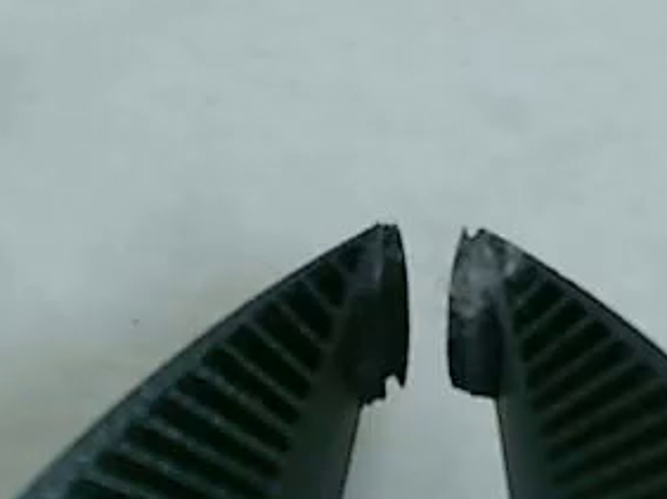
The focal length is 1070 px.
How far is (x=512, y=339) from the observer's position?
0.367 feet

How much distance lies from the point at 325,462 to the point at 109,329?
40 millimetres

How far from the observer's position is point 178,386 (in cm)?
10.7

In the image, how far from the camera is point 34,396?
13.8cm

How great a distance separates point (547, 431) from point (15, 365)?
0.226 ft

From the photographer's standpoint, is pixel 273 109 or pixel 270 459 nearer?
pixel 270 459

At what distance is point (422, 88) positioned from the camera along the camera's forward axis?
0.468ft

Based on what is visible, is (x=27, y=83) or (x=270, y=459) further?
(x=27, y=83)

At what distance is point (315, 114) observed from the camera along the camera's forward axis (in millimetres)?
142

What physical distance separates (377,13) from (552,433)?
6.6 cm

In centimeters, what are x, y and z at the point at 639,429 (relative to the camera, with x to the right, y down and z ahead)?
(2.8, 1.7, 9.9)

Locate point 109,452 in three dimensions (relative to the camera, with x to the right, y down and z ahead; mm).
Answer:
(-19, 18, 100)

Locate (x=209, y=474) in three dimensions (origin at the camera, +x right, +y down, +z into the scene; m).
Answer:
(-0.011, 0.020, 0.099)

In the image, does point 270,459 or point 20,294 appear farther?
point 20,294

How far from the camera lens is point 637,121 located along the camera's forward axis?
0.470 ft

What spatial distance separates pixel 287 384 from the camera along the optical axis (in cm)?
11.0

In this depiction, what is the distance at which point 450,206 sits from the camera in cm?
14.1

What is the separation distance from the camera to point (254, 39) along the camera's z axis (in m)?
0.142

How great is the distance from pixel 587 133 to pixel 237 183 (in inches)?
1.86

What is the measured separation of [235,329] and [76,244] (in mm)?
35
